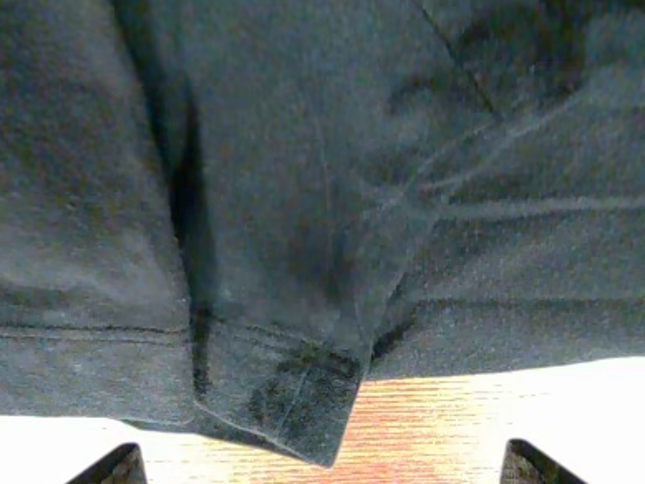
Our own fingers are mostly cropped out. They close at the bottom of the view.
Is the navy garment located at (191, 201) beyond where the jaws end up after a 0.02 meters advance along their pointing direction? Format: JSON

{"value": true}

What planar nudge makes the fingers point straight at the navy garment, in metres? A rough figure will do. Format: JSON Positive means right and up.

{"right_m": -0.03, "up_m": 0.03}

